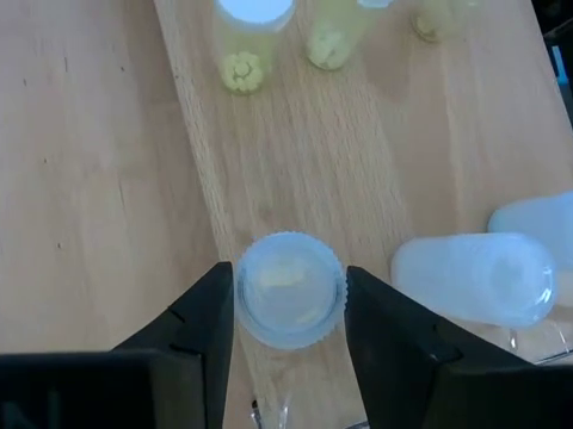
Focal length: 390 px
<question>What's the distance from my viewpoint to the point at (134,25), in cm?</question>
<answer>22.3 cm</answer>
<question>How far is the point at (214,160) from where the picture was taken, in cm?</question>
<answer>18.1 cm</answer>
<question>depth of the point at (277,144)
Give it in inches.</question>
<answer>7.3 in</answer>
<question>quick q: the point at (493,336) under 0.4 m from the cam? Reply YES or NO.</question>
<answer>YES</answer>
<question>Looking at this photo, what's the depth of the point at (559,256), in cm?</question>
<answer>16.2 cm</answer>
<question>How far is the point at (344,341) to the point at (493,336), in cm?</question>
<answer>7.7 cm</answer>
